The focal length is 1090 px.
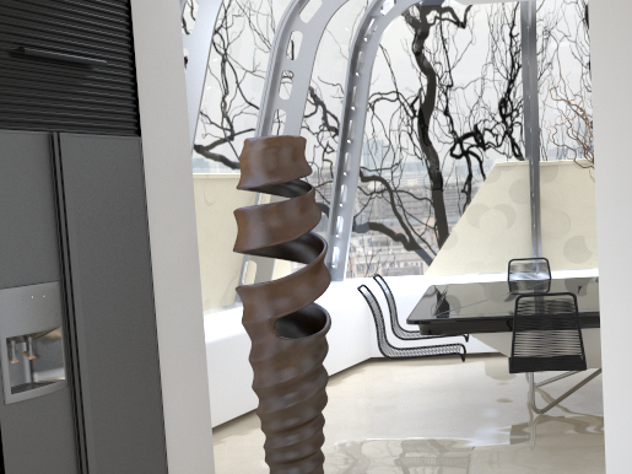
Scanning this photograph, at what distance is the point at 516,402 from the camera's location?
297 inches

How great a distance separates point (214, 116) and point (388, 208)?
2842mm

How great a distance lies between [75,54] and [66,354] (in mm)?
1161

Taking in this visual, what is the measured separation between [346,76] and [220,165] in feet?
7.12

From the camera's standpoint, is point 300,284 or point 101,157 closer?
point 101,157

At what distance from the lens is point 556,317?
6.02 meters

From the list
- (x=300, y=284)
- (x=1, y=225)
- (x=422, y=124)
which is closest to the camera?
(x=1, y=225)

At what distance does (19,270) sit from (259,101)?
4.51 metres

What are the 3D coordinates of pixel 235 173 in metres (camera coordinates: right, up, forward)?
(-0.58, 0.45, 8.01)

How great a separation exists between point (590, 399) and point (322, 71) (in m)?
3.57

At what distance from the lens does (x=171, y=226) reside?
194 inches

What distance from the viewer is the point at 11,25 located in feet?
13.2

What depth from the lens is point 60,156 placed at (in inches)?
166

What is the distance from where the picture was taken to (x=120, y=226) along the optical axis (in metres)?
4.54

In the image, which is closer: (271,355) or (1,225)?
(1,225)

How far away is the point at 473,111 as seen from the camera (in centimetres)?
973

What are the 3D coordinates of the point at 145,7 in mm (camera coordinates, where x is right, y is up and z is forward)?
(-727, 980, 4836)

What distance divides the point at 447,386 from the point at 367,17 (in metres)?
3.24

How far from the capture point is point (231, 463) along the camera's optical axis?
6.34m

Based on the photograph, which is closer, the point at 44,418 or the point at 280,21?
the point at 44,418

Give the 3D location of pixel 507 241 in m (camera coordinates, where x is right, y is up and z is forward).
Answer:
(1.78, -0.04, 10.02)

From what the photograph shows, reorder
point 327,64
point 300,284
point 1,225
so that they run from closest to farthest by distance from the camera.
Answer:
1. point 1,225
2. point 300,284
3. point 327,64

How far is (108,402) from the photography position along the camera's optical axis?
4.40 metres
